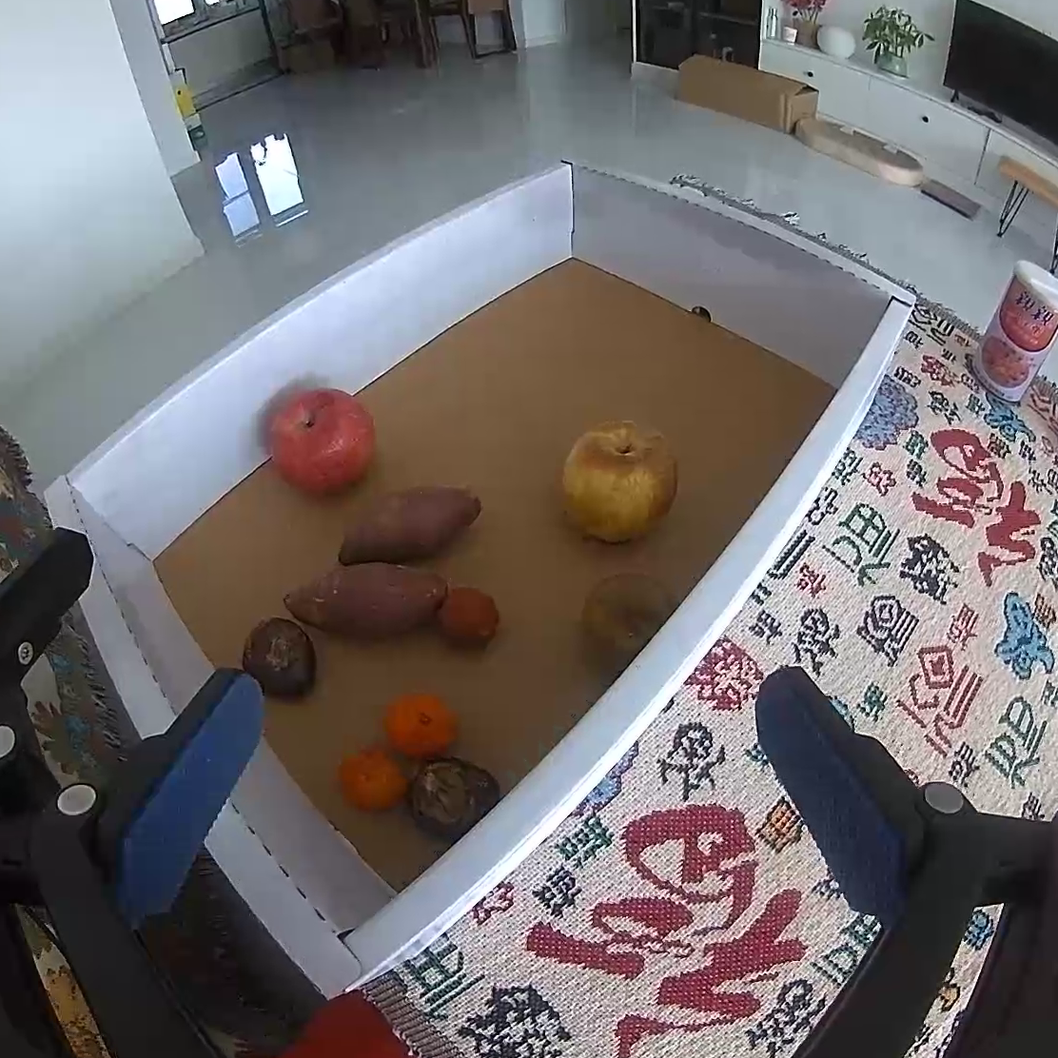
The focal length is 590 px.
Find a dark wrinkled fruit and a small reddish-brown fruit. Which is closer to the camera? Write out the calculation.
Dark wrinkled fruit: pixel (451, 794), depth ≈ 23.8 cm
Small reddish-brown fruit: pixel (468, 615), depth ≈ 28.7 cm
Comparison: 23.8 < 28.7
Answer: dark wrinkled fruit
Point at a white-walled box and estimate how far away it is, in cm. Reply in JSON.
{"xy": [782, 505], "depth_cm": 22.8}
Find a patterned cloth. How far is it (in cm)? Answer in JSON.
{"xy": [972, 610], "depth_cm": 28.2}
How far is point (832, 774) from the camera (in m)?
0.07
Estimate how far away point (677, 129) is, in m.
2.05
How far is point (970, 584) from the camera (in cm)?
29.2
